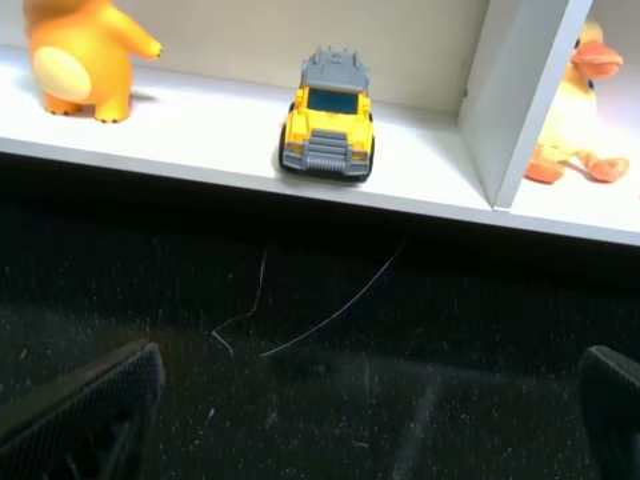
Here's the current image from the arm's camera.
### Of pixel 151,88 and the black mat located at 326,332, which sits deeper in the scene? Format: JSON
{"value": "pixel 151,88"}

### I need to know which is nearer the camera, pixel 151,312 or pixel 352,460. Format: JSON
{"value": "pixel 352,460"}

### Let me know the depth of pixel 528,436. [inches] Format: JSON
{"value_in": 10.0}

